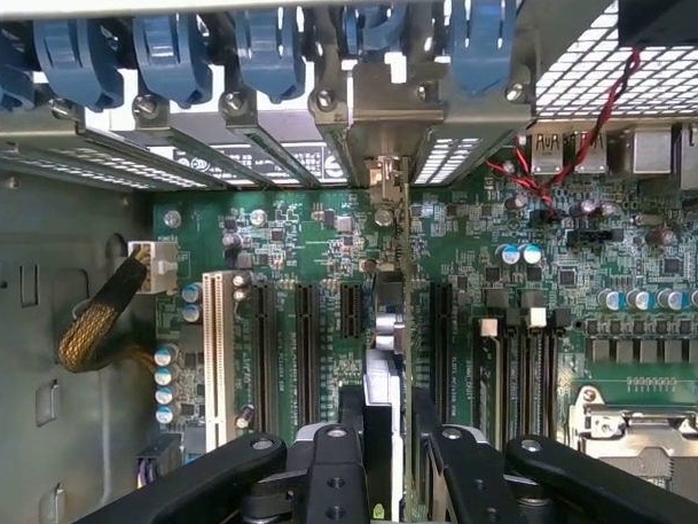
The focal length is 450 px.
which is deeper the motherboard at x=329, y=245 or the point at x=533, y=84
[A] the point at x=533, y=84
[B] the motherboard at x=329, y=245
B
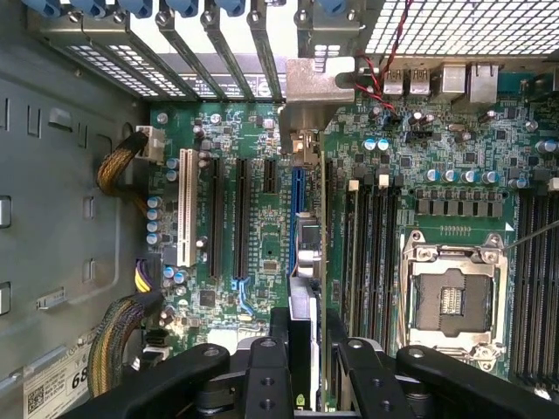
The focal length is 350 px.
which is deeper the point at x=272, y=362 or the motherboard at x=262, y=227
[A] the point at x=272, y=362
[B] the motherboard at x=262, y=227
B
